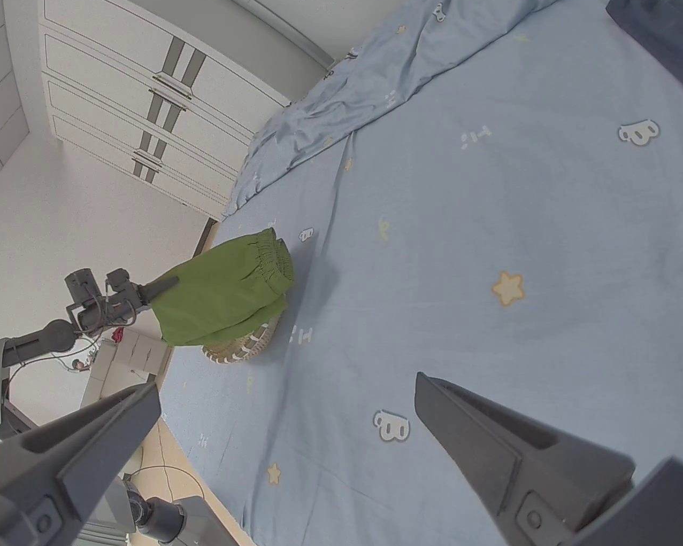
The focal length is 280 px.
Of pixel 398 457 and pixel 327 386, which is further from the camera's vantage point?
pixel 327 386

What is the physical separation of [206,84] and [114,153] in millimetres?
1250

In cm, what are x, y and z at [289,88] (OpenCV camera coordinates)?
(-22.6, -91.5, 118.9)

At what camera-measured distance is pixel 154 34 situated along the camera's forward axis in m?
0.805

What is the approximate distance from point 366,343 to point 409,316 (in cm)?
7.5

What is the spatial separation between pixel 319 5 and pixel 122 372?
3791 mm

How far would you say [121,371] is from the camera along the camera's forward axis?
8.024ft

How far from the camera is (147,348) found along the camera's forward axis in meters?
2.632

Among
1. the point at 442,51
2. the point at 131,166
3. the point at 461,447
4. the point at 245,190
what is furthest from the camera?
the point at 131,166

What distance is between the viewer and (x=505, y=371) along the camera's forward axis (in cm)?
25.7

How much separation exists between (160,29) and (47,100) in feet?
4.233

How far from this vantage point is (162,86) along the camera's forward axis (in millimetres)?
1078

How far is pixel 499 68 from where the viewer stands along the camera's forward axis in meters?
0.385

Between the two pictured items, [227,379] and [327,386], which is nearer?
[327,386]

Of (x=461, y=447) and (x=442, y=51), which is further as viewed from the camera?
(x=442, y=51)

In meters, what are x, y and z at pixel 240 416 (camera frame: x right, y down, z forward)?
(-0.199, 0.307, 0.522)

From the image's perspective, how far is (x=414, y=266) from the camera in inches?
15.35

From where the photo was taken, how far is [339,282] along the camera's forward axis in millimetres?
488

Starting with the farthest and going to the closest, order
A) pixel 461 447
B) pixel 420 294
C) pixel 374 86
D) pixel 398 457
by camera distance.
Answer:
pixel 374 86 > pixel 420 294 > pixel 398 457 > pixel 461 447

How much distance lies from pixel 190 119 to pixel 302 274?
4.552 feet

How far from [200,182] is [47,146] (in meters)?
2.703

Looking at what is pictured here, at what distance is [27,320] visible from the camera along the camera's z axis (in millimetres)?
1850

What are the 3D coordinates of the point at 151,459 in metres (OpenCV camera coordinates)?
(-1.821, 1.982, 2.117)
